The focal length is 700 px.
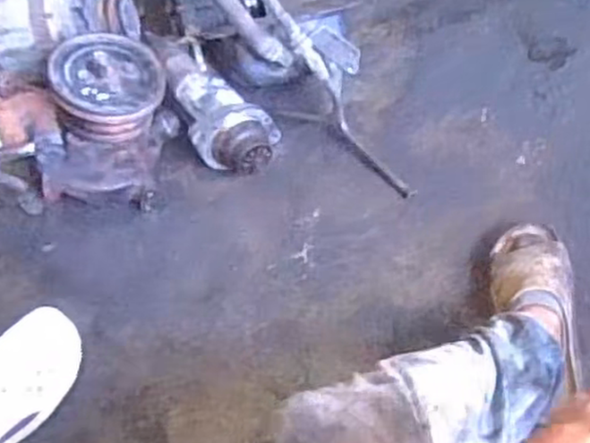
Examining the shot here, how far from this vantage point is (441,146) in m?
1.114

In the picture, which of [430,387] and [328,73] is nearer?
[430,387]

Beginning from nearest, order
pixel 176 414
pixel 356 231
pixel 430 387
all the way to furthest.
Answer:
1. pixel 430 387
2. pixel 176 414
3. pixel 356 231

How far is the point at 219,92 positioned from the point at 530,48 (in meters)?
0.551

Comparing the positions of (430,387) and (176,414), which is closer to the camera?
(430,387)

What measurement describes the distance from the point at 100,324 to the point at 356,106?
0.523 meters

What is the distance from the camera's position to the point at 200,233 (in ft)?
3.576

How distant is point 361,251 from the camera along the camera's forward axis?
40.56 inches

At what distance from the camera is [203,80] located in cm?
104.9

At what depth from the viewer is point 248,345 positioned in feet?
3.207

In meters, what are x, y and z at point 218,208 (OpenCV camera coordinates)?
(-0.114, -0.022, 1.105)

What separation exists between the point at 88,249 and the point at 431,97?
604 millimetres

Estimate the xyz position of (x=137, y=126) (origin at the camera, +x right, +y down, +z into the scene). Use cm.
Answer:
(-21.7, -13.5, 101.9)

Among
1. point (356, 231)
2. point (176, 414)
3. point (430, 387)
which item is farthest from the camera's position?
point (356, 231)

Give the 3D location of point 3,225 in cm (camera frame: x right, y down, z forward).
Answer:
(-44.0, 0.4, 113.5)

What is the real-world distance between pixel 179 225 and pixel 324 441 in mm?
644

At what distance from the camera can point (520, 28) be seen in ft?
4.000

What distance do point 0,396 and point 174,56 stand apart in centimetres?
52.8

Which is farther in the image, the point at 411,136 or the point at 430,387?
the point at 411,136

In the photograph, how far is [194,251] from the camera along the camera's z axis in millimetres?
1078

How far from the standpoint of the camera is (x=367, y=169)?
1099 millimetres

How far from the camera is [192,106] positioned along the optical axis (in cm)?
103.2

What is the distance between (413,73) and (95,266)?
609mm
